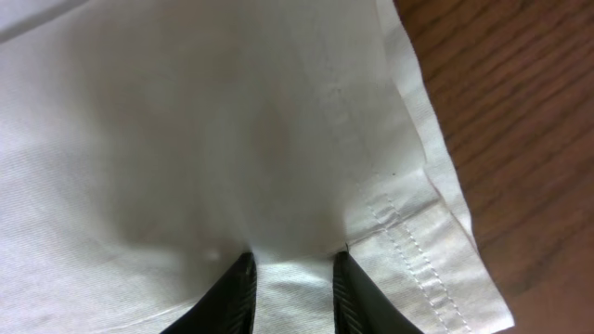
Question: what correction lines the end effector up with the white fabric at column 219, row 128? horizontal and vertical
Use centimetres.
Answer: left 2.0; up 4.6

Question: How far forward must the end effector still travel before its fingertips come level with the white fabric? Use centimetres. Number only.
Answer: 0.8

